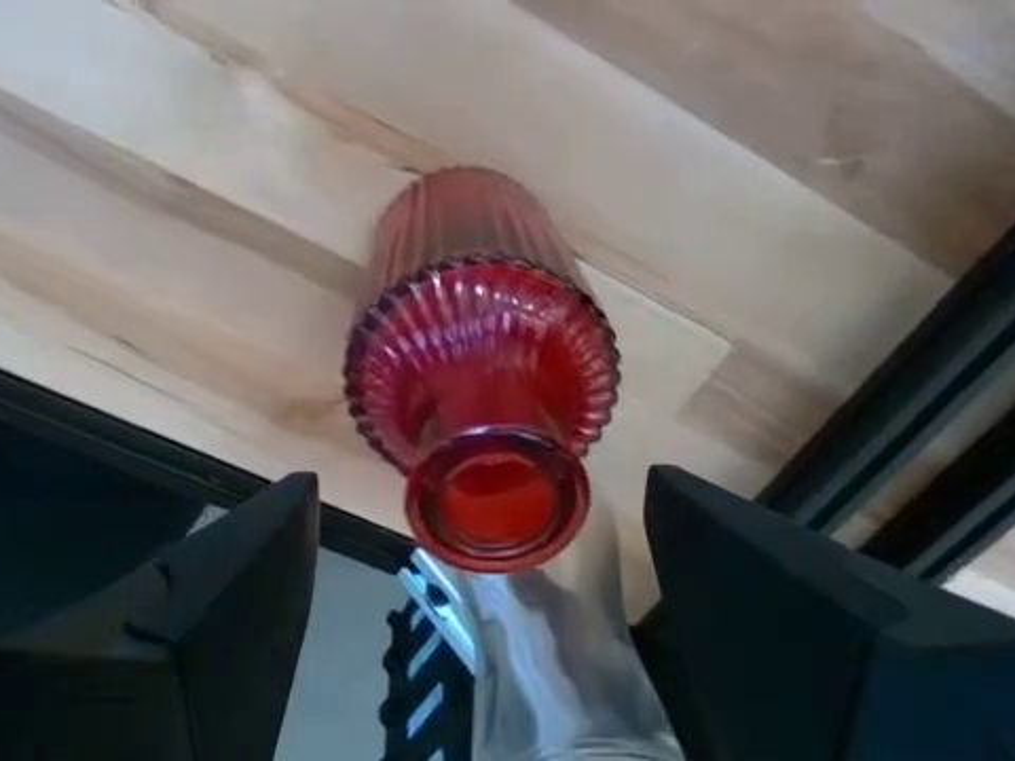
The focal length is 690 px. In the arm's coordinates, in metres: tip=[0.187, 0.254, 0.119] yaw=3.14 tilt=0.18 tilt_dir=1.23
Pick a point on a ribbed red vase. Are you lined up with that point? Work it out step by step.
Ribbed red vase: pixel (483, 351)
Going straight down, the gripper lands at: (485, 458)
Error right in the picture ≈ 0.000 m
Error up in the picture ≈ 0.006 m
Picture right, in the arm's axes = (cos(yaw), sin(yaw)) = (cos(3.14), sin(3.14)) = (-1.000, 0.002)
Picture up, in the arm's axes = (-sin(yaw), cos(yaw)) = (-0.002, -1.000)
Move = error right · picture right + error up · picture up = 0.000 · (-1.000, 0.002) + 0.006 · (-0.002, -1.000) = (0.000, -0.006) m
Goal = tip + move = (0.187, 0.254) + (0.000, -0.006) = (0.187, 0.248) m
Distance to move = √(0.000² + (-0.006)²) = 0.006 m
Lined up (within 0.02 m)? 0.006 < 0.02, so yes
